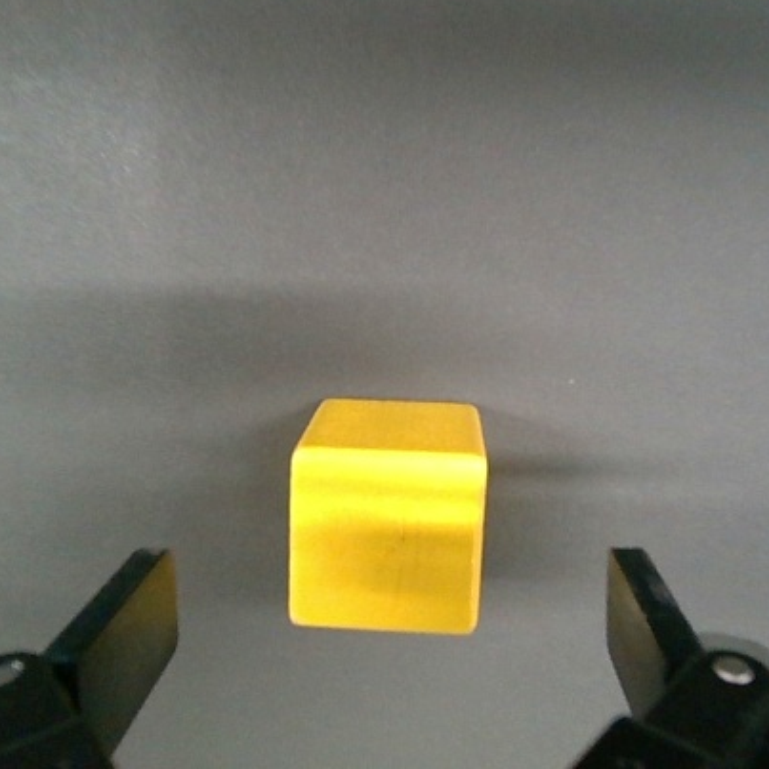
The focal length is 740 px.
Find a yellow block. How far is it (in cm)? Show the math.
Location: (388, 493)
Edge pixels: (291, 511), (484, 519)
Apparent size = √((484 − 291)² + (519 − 511)²) = 193 px
Real size ≈ 4.8 cm
Depth = focal length × real size ÷ apparent size = 740 × 4.8 ÷ 193 = 18.4 cm
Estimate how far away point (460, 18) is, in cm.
21.8
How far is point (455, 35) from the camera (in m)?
0.22
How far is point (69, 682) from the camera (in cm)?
11.2
